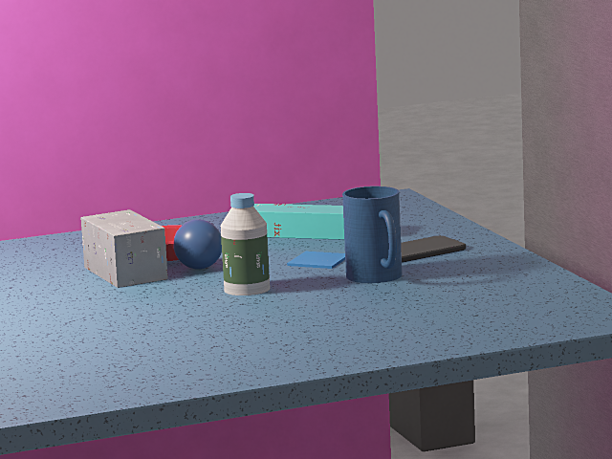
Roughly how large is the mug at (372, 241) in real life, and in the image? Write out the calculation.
Actual size ~ 13.2 cm
Edge pixels: (370, 186), (374, 282)
Size in pixels = sqrt((374 - 370)**2 + (282 - 186)**2) = 96 px
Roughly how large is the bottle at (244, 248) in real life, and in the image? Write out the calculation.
Actual size ~ 13.0 cm
Edge pixels: (242, 193), (247, 294)
Size in pixels = sqrt((247 - 242)**2 + (294 - 193)**2) = 101 px
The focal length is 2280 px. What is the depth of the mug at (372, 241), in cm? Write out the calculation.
Depth = focal length * actual size / size in pixels = 2280 * 13.2 / 96 = 313.5 cm
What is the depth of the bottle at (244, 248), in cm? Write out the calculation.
Depth = focal length * actual size / size in pixels = 2280 * 13.0 / 101 = 293.5 cm
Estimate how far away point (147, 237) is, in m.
2.997
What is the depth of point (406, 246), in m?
3.103
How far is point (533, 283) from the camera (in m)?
2.922
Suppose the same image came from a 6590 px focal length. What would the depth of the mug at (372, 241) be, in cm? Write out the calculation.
Depth = focal length * actual size / size in pixels = 6590 * 13.2 / 96 = 906.1 cm
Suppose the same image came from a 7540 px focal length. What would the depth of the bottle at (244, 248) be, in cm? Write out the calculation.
Depth = focal length * actual size / size in pixels = 7540 * 13.0 / 101 = 970.5 cm
